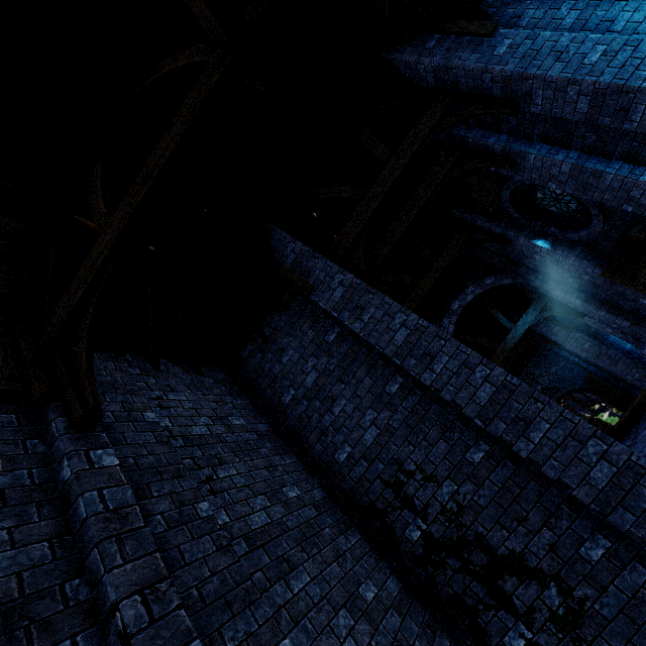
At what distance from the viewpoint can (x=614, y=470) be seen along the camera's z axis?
3779 millimetres

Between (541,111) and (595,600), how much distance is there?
7.50 meters

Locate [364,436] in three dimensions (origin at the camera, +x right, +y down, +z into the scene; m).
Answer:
(0.72, 1.95, 5.54)

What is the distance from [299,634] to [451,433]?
3150 millimetres

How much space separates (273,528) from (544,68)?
8120 millimetres

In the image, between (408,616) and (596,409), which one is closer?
(408,616)

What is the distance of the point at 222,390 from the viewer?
6344mm

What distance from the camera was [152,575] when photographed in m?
2.61

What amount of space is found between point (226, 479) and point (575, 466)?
172 inches

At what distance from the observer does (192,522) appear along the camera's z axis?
3342 millimetres

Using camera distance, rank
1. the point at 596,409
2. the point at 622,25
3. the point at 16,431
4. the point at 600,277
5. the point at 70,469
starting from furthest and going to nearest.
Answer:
the point at 596,409 > the point at 600,277 > the point at 622,25 > the point at 16,431 > the point at 70,469

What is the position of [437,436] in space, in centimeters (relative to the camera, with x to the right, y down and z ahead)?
(178, 176, 501)

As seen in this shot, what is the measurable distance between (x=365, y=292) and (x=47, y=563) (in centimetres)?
508

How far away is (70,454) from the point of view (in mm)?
3094

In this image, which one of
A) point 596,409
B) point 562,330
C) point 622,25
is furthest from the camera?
point 596,409

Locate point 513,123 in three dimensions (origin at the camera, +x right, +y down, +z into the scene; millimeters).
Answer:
(4096, -4291, 6953)

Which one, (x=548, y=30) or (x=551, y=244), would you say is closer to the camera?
(x=548, y=30)

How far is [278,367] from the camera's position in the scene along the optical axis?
6.73 m

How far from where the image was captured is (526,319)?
13.1 m

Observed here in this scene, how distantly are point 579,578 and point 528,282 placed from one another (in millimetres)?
11046

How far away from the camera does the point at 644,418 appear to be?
802 cm

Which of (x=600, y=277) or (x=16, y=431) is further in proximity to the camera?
(x=600, y=277)

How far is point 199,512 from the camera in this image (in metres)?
3.50
